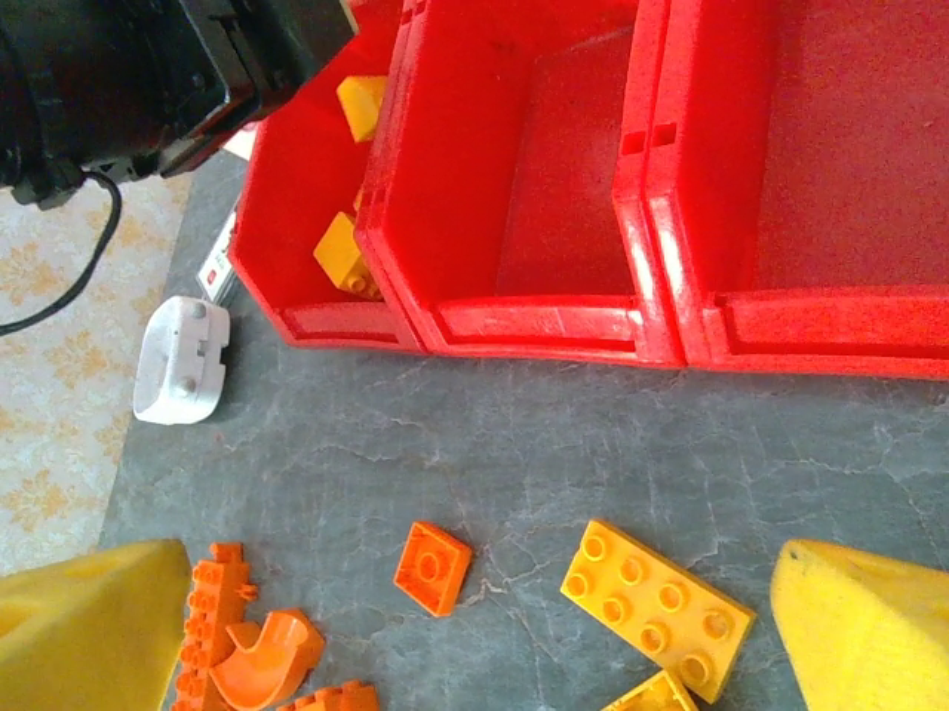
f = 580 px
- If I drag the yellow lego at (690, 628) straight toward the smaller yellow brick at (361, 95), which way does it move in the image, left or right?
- left
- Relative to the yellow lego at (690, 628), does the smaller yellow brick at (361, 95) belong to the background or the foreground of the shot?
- the background
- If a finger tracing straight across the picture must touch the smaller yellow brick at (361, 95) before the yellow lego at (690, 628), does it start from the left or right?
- left
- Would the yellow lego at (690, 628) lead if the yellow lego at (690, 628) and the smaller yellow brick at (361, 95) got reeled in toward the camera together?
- yes
